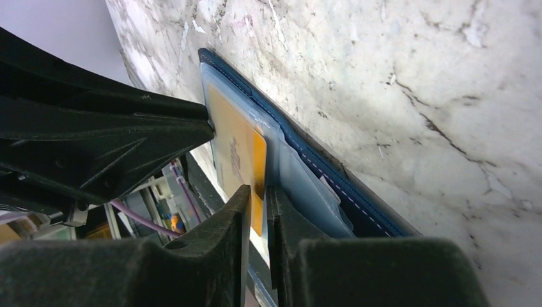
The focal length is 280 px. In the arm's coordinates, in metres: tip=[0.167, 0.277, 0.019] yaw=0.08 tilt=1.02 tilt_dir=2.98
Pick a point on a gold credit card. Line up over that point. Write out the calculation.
Gold credit card: pixel (240, 146)
Spot straight below the gripper: (275, 182)
Gap right in the picture: about -0.021 m
Gap up in the picture: about 0.017 m
Picture right, in the arm's axes = (cos(yaw), sin(yaw)) = (cos(0.08), sin(0.08)) = (0.997, 0.080)
Picture up, in the arm's axes = (-sin(yaw), cos(yaw)) = (-0.080, 0.997)
Move = gap right * picture right + gap up * picture up = -0.021 * (0.997, 0.080) + 0.017 * (-0.080, 0.997) = (-0.022, 0.015) m
New position = tip + move = (0.167, 0.277) + (-0.022, 0.015) = (0.145, 0.292) m
Distance to move = sqrt((-0.022)^2 + 0.015^2) = 0.027 m
Already lined up (within 0.02 m)? 0.027 >= 0.02, so no
